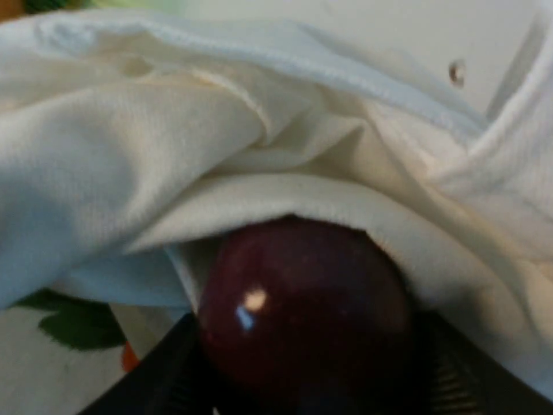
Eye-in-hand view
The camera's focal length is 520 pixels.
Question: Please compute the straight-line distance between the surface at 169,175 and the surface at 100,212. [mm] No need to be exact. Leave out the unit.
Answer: 15

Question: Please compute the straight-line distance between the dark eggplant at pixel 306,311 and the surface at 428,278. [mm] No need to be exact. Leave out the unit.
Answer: 30

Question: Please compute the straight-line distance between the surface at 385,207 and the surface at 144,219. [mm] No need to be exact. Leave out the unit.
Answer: 48

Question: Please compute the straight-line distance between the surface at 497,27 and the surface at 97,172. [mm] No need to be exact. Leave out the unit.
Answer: 198

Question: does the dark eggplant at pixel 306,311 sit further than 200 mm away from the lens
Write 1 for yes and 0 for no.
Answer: 0

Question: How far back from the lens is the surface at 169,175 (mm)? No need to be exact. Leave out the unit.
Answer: 103

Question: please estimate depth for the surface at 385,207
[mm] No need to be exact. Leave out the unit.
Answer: 103

